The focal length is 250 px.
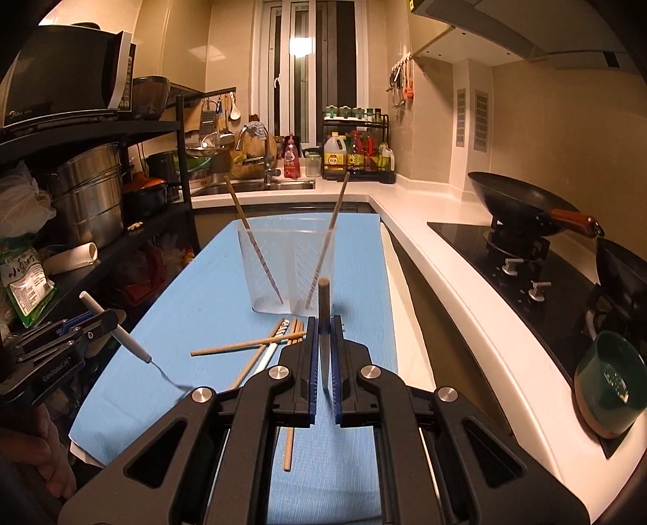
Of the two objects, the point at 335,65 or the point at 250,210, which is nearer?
the point at 250,210

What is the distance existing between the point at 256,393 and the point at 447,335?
1.243ft

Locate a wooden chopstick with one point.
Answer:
(323, 299)

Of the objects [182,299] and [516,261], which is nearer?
[516,261]

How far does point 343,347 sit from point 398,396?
1.30 inches

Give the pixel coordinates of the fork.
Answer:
(134, 343)

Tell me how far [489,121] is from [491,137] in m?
0.080

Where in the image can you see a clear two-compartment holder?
[288, 270]

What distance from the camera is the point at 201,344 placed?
13.57 inches

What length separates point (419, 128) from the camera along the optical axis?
98.3cm

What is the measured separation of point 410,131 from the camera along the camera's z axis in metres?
1.033

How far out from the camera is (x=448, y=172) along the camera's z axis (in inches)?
42.37

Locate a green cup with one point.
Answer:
(610, 380)

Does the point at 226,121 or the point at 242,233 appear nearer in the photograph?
the point at 242,233

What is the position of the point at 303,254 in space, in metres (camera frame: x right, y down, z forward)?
(-0.028, -0.015, 0.365)

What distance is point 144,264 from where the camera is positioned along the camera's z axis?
0.772m

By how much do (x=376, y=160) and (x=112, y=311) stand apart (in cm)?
147.1

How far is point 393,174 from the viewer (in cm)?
128.7

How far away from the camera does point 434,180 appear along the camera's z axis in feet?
3.619

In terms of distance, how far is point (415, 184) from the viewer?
43.89 inches

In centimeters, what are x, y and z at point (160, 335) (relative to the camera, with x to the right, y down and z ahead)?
(-28.1, 12.4, 35.0)

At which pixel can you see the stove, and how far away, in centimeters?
[465, 241], 55.9 centimeters

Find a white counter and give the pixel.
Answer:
(437, 257)
